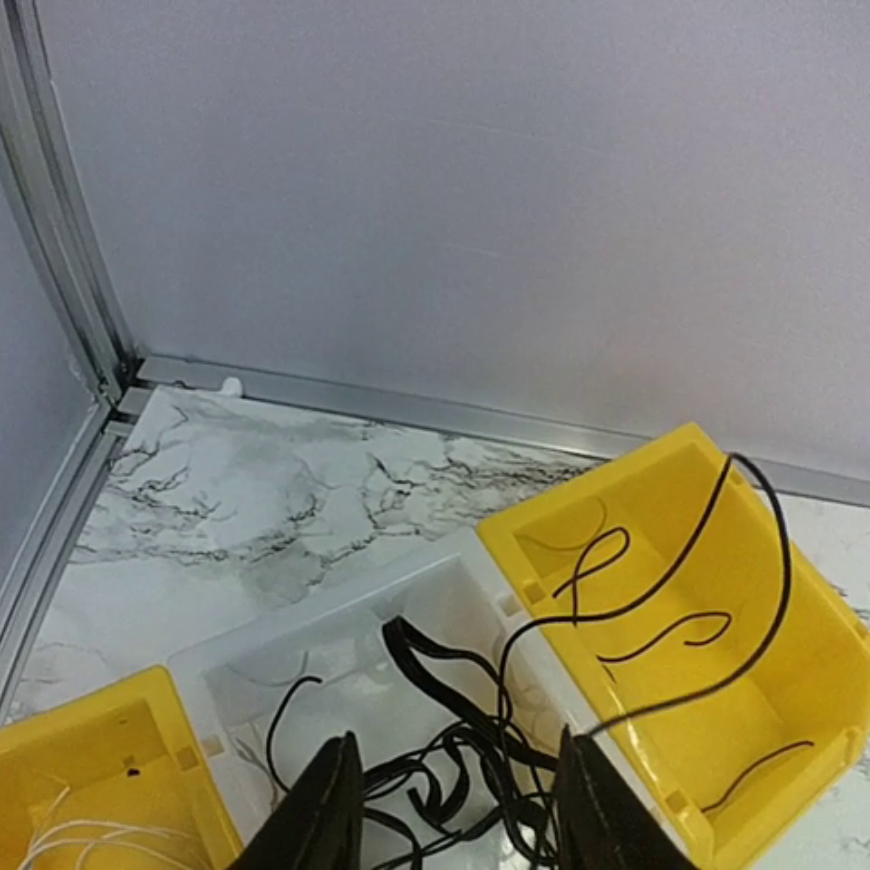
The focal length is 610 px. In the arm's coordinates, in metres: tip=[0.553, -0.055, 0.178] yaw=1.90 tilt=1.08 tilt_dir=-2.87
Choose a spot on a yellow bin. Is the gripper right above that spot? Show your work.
Yellow bin: pixel (811, 693)
Spot straight below the gripper: (421, 812)
Error right in the image ≈ 0.177 m
Error up in the image ≈ 0.037 m
Image right, in the arm's axes = (cos(yaw), sin(yaw)) = (cos(1.90), sin(1.90)) = (-0.323, 0.946)
Image up, in the arm's axes = (-sin(yaw), cos(yaw)) = (-0.946, -0.323)
Move = error right × image right + error up × image up = 0.177 × (-0.323, 0.946) + 0.037 × (-0.946, -0.323) = (-0.092, 0.155) m
New position = tip + move = (0.553, -0.055) + (-0.092, 0.155) = (0.461, 0.100) m
Distance to move = √((-0.092)² + 0.155²) = 0.180 m
Lined up (within 0.02 m)? 0.180 ≥ 0.02, so no
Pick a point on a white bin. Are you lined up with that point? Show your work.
White bin: pixel (448, 588)
Spot straight below the gripper: (421, 812)
Error right in the image ≈ 0.007 m
Error up in the image ≈ 0.079 m
Image right, in the arm's axes = (cos(yaw), sin(yaw)) = (cos(1.90), sin(1.90)) = (-0.323, 0.946)
Image up, in the arm's axes = (-sin(yaw), cos(yaw)) = (-0.946, -0.323)
Move = error right × image right + error up × image up = 0.007 × (-0.323, 0.946) + 0.079 × (-0.946, -0.323) = (-0.077, -0.019) m
New position = tip + move = (0.553, -0.055) + (-0.077, -0.019) = (0.476, -0.074) m
Distance to move = √((-0.077)² + (-0.019)²) = 0.079 m
Lined up (within 0.02 m)? 0.079 ≥ 0.02, so no
